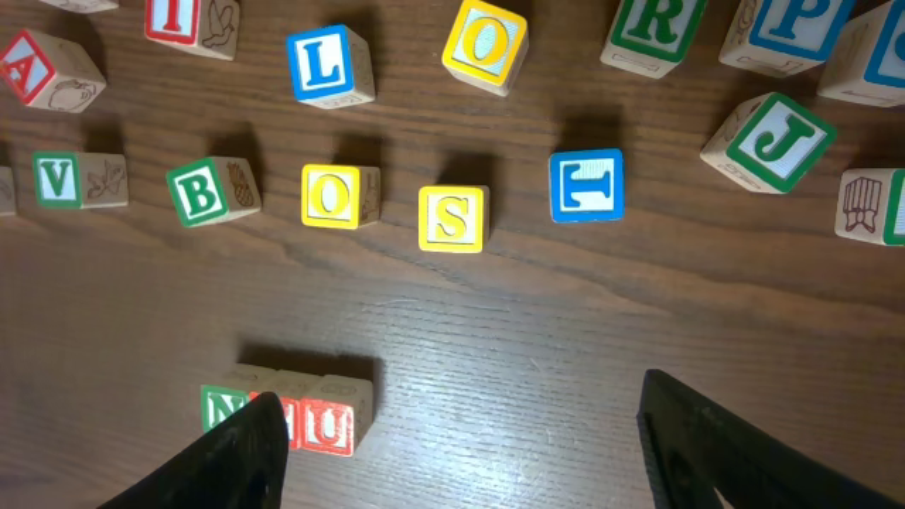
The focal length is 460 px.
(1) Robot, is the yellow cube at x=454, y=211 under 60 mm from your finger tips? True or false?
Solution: False.
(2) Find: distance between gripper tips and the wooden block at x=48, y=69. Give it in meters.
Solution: About 0.286 m.
